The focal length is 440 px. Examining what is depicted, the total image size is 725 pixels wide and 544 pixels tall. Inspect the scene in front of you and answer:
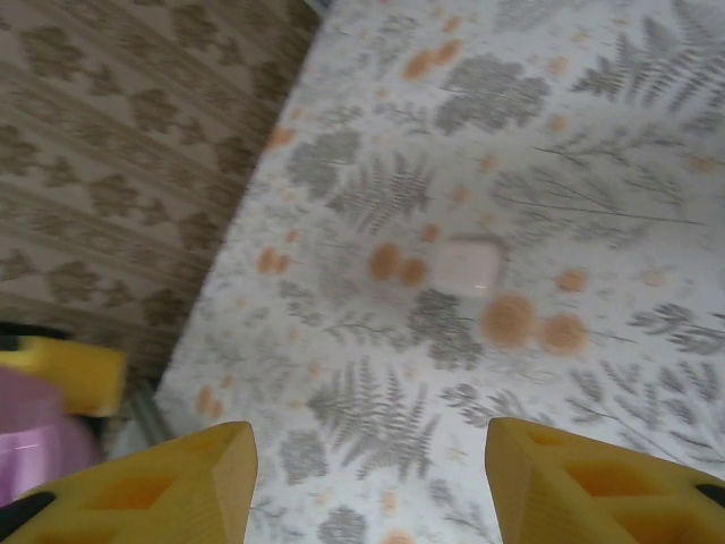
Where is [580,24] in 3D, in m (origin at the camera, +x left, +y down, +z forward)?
(-0.180, -0.207, 0.366)

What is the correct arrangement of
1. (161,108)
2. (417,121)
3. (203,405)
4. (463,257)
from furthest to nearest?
(161,108)
(203,405)
(417,121)
(463,257)

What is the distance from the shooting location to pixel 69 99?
0.59 metres

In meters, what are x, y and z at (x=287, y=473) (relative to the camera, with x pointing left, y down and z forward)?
(0.077, 0.198, 0.432)

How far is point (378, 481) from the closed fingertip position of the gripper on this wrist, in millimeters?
296

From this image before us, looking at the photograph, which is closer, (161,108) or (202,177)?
(161,108)

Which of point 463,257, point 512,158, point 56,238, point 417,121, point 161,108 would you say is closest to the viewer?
point 463,257

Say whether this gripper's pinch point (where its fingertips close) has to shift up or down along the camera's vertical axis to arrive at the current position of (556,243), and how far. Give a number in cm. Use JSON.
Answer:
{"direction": "up", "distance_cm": 5.6}

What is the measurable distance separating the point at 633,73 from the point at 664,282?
0.16 metres

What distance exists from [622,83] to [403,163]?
0.679 feet

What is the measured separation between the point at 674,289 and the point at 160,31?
71.4cm

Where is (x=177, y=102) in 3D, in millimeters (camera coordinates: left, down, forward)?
(291, -261, 678)

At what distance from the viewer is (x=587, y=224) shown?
0.31 m

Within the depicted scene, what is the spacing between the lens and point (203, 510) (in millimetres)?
67

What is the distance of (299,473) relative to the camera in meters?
0.42

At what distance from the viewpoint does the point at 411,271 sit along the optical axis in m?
0.41

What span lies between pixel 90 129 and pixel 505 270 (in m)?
0.60

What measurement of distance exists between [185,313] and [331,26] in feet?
1.74

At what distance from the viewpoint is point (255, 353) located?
1.767ft

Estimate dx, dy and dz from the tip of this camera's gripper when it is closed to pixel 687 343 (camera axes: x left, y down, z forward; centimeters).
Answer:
(-17.9, 0.5, 15.2)

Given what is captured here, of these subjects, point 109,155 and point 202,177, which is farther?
point 202,177

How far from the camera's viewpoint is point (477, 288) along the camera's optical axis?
332 millimetres

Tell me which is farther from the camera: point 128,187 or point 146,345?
point 146,345

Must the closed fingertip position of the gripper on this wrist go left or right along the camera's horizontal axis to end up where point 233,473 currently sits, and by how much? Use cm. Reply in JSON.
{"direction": "left", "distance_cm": 2.5}

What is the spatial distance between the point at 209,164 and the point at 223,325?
28.4 cm

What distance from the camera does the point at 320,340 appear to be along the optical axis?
1.518ft

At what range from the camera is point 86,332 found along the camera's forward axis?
67.8 centimetres
